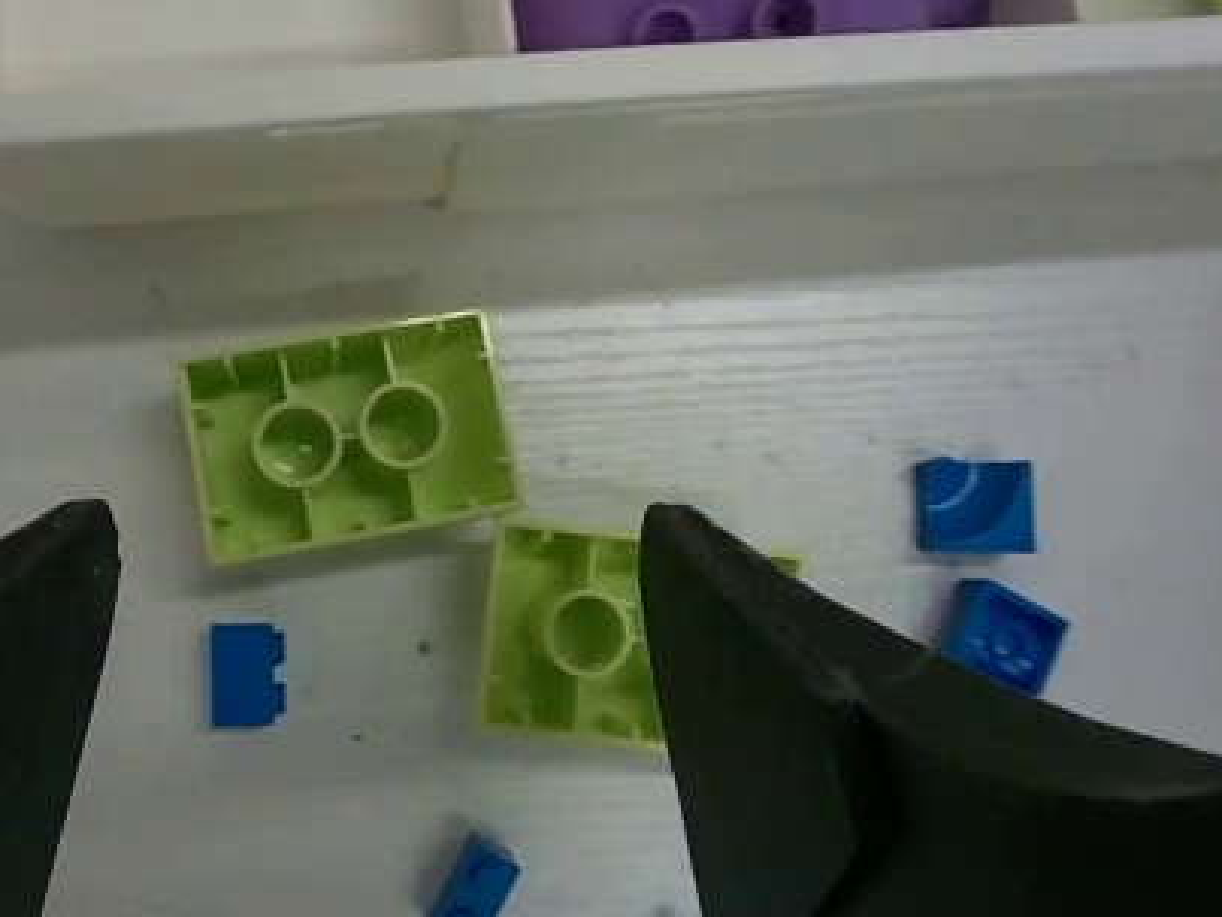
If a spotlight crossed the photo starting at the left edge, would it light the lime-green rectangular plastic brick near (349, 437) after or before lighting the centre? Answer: before
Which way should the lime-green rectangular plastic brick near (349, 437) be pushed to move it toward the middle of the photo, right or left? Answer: right
